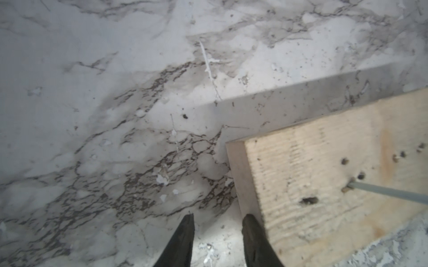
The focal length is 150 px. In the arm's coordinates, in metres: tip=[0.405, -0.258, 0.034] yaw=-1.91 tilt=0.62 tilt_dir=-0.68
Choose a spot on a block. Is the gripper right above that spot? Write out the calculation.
Block: pixel (324, 185)
Where the gripper would land: (210, 210)
Error right in the image ≈ 0.064 m
Error up in the image ≈ 0.021 m
Image right, in the arm's axes = (cos(yaw), sin(yaw)) = (cos(-1.91), sin(-1.91)) = (-0.333, -0.943)
Image up, in the arm's axes = (-sin(yaw), cos(yaw)) = (0.943, -0.333)
Move = error right × image right + error up × image up = 0.064 × (-0.333, -0.943) + 0.021 × (0.943, -0.333) = (-0.002, -0.067) m
Target = tip + move = (0.405, -0.258) + (-0.002, -0.067) = (0.403, -0.325) m
Length of the move = √((-0.002)² + (-0.067)²) = 0.067 m
Lined up (within 0.02 m)? 0.067 ≥ 0.02, so no
